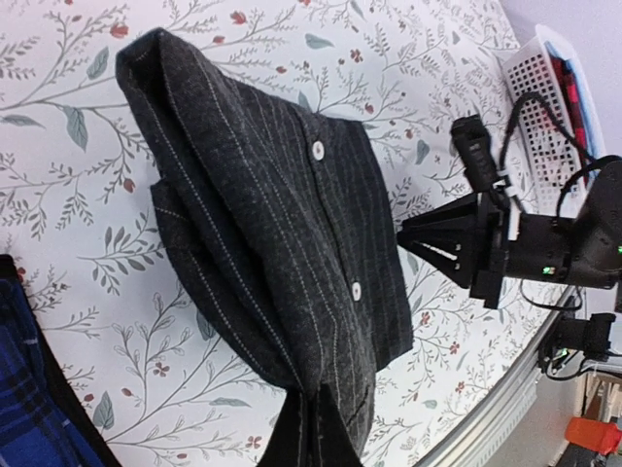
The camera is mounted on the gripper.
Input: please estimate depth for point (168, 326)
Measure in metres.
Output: Its depth is about 0.218 metres.
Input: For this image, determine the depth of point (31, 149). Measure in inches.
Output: Roughly 6.9 inches from the viewpoint.
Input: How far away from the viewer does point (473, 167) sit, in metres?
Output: That's 0.212 metres.
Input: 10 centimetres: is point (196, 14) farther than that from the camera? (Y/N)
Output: Y
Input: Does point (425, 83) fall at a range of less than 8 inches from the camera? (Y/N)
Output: N
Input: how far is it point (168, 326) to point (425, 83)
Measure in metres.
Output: Best guess: 0.371 metres.
